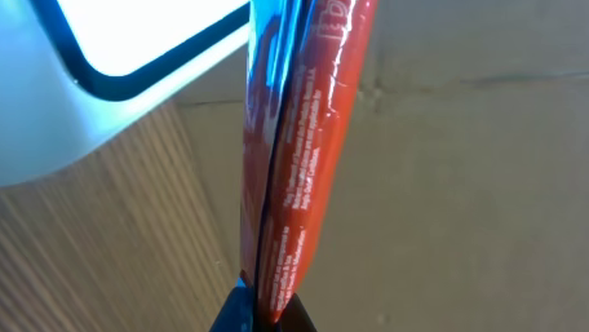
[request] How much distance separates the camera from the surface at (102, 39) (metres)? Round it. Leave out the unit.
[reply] 0.10
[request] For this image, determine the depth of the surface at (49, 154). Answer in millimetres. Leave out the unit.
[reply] 96
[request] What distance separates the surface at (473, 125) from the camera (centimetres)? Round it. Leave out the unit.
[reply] 23
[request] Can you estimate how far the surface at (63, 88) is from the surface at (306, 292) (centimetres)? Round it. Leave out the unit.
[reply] 27
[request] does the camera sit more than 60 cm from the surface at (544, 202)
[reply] nope
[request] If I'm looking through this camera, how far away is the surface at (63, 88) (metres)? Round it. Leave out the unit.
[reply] 0.09
